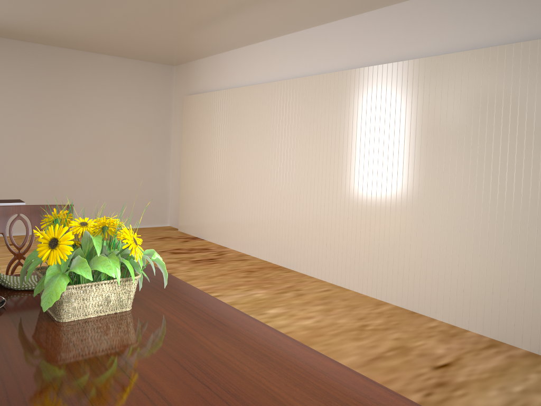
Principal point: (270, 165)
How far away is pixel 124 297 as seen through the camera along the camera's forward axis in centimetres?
111

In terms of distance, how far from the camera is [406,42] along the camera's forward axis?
3.79m

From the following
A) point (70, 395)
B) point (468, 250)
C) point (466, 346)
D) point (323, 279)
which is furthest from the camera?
point (323, 279)

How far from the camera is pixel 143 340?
0.95 m

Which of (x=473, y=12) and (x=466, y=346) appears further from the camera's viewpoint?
(x=473, y=12)

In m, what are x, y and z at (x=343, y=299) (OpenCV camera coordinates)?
(0.60, 1.10, 3.82)

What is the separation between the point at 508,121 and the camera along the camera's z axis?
3.05 meters

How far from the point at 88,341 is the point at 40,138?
19.0ft

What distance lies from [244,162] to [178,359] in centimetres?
462

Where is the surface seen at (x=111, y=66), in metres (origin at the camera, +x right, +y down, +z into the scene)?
(-2.24, -1.40, 6.57)

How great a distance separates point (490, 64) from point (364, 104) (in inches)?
43.9

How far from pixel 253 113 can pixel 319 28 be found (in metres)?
1.26

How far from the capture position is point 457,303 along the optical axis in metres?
3.31

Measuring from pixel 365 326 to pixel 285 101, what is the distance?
2485 millimetres

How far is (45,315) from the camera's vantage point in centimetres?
107

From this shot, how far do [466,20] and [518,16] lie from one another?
374mm

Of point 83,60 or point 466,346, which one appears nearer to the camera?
point 466,346

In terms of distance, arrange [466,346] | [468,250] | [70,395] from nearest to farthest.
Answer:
[70,395], [466,346], [468,250]

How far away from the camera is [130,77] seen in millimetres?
6738

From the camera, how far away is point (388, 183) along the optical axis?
12.5 ft

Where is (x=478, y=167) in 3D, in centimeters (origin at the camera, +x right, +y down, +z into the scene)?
(143, 1, 321)

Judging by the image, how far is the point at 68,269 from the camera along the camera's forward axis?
1067 millimetres

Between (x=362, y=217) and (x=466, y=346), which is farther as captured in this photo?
(x=362, y=217)
